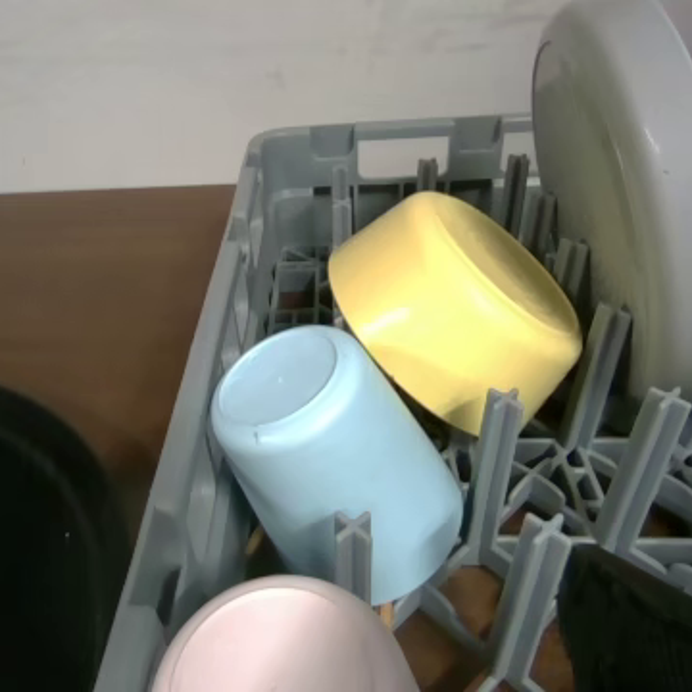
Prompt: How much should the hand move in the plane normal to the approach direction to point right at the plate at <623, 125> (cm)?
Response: 11.8 cm right, then 5.2 cm up

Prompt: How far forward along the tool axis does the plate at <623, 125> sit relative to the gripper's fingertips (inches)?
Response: 5.6 in

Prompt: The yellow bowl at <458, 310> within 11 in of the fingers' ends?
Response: Yes

